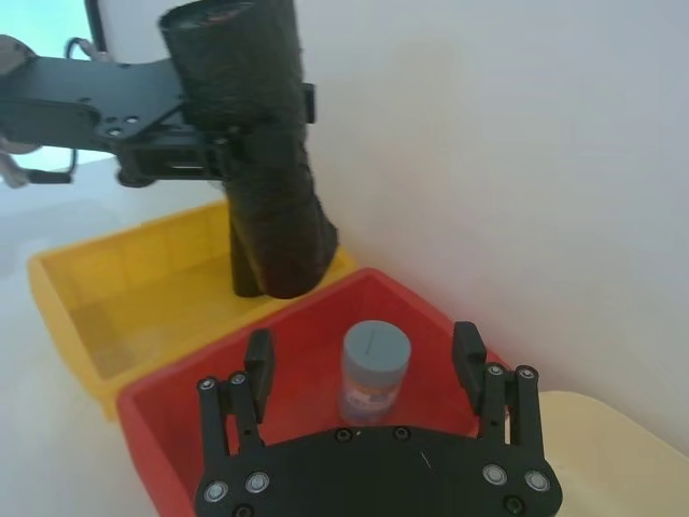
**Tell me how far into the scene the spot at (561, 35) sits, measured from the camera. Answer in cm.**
25.1

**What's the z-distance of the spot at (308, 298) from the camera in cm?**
36.4

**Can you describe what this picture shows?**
A black gripper is over a red bin with a small grey-capped container in it, beside a yellow bin and a pale one, while another dark robot arm reaches in from the left.

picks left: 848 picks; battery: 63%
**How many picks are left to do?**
There are 848 picks left.

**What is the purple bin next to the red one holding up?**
That bin is yellow, not purple.

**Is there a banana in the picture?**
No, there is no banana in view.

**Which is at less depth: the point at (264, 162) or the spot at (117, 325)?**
point at (264, 162)

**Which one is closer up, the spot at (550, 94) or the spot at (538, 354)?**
spot at (550, 94)

